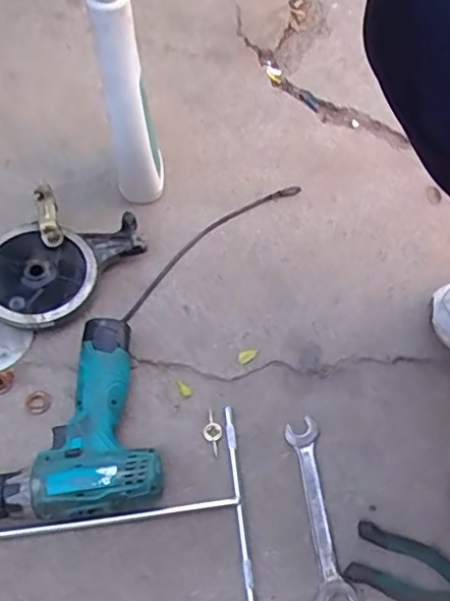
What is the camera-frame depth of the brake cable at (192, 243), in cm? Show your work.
Edge pixels: (122, 318), (298, 185)
Actual size across the line of sight ≈ 26.9 cm
Size in pixels = √((298 − 122)² + (318 − 185)²) = 221 px
Focal length ≈ 570 px
Distance from the camera = focal length × actual size ÷ size in pixels = 570 × 26.9 ÷ 221 = 69.4 cm
